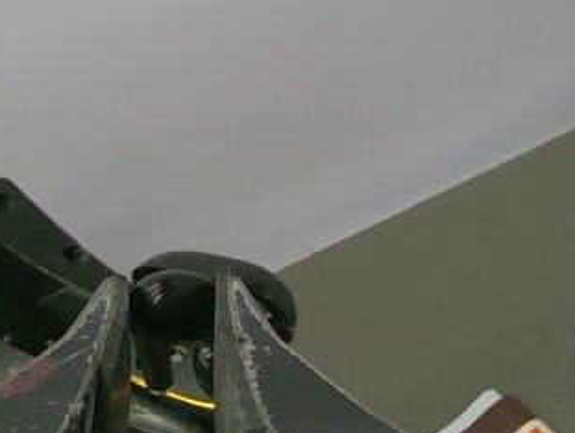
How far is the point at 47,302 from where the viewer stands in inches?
9.76

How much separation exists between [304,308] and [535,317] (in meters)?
0.20

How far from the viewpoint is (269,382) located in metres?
0.09

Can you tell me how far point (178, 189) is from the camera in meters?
0.72

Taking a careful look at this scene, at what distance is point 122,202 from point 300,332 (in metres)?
0.21

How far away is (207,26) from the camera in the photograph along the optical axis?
2.146ft

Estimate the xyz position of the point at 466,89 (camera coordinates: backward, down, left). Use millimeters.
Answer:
(-816, -139, -193)

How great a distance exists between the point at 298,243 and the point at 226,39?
0.25 metres

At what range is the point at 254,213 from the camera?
0.77 meters

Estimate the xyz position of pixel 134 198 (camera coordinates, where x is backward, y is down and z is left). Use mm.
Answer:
(-703, -17, 152)

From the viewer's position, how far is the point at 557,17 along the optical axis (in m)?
0.82

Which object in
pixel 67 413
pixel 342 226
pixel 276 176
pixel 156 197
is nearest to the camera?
pixel 67 413

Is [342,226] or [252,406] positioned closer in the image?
[252,406]

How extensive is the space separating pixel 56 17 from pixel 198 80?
0.14 meters

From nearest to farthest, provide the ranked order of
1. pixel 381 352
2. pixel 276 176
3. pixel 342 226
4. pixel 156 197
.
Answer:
pixel 381 352
pixel 156 197
pixel 276 176
pixel 342 226

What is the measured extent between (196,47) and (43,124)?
0.16 meters

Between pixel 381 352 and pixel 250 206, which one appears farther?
pixel 250 206

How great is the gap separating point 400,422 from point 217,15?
0.38 meters

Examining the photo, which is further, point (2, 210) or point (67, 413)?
point (2, 210)

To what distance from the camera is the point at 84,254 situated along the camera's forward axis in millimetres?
248

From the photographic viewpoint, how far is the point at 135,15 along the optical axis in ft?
2.04

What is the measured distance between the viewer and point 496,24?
2.601 feet

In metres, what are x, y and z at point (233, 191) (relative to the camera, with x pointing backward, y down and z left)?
(-0.747, -0.026, 0.057)
